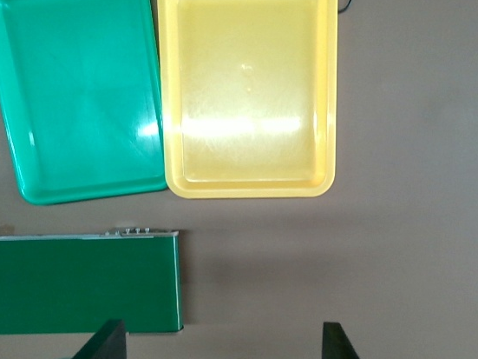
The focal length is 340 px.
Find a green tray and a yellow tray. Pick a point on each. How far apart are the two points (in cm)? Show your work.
Green tray: at (75, 63), depth ≈ 52.7 cm
Yellow tray: at (248, 63), depth ≈ 52.6 cm
Difference in the image plane ≈ 27.5 cm
Depth difference = 52.7 - 52.6 = 0.1 cm
Straight-line distance = √(difference in the image plane² + depth difference²) = √(27.5² + 0.1²) = 27.5 cm
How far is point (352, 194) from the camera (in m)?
0.556
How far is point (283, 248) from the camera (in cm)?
56.9
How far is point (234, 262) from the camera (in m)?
0.572
